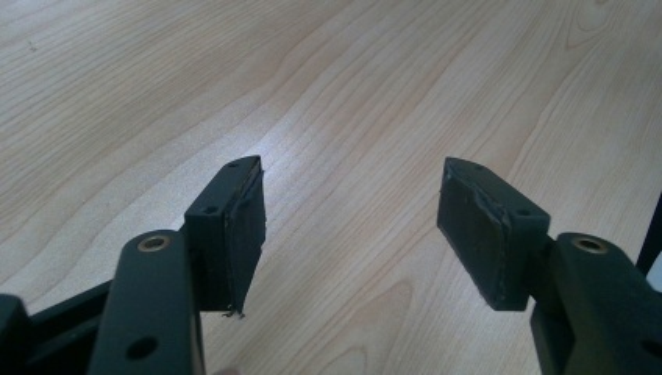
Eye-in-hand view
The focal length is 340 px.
Question: is the point at [545, 141] nearer to camera compared to the point at [114, 135]
True or false?
Answer: False

Question: Estimate the distance between the camera and the point at [122, 135]. Tell me briefly.
Answer: Roughly 6.2 in.

Question: does the point at [297, 164] sit further than 20 in away from the lens
True or false?
Answer: False

Question: What distance is the point at [125, 186] from the camera at? Tell me briefly.
Answer: 5.9 in or so.

Question: Can you tell how far the point at [105, 205] is from the camera? Answer in a sentence.
Answer: The camera is 5.7 in from the point at [105, 205].

Question: From the point at [297, 164], how far is the point at [114, 135]? Tell me briefly.
Answer: Approximately 3.4 in.

Question: distance the point at [105, 205] and the point at [122, 135]
Tell me briefly.
Answer: Around 1.4 in.

Question: What is the distance between the camera and the point at [22, 42]? Tell me briefly.
Answer: About 6.4 in from the camera.

